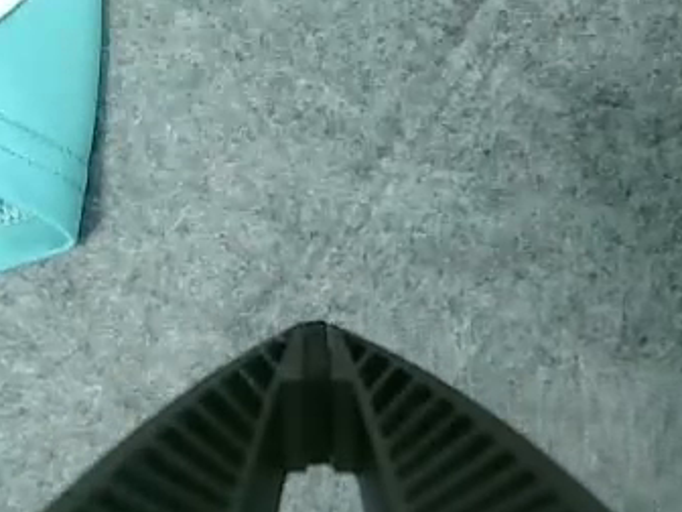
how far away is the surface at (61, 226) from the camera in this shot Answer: about 0.236 meters
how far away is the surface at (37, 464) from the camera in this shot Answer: about 0.256 meters
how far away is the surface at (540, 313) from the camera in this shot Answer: about 0.247 meters
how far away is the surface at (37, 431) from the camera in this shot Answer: about 0.254 meters
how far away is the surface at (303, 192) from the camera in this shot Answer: about 0.242 meters
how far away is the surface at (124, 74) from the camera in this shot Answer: about 0.239 meters
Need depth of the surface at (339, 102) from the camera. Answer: about 0.238 meters
